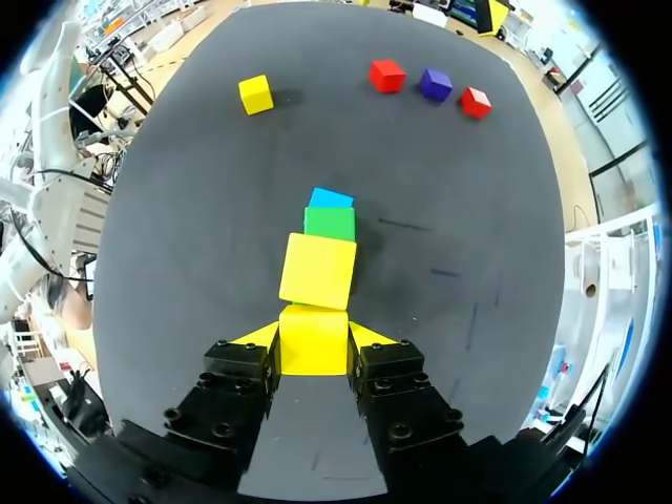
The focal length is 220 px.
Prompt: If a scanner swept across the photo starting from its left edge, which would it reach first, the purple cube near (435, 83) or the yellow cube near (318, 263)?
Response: The yellow cube.

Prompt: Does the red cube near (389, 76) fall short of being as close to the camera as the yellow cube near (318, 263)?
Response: Yes.

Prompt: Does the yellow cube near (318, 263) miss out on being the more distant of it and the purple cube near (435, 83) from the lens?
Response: Yes.

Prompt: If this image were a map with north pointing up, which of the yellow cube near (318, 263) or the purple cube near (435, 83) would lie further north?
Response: The purple cube.

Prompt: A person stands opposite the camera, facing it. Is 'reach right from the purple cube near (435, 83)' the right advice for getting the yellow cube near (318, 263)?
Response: Yes.

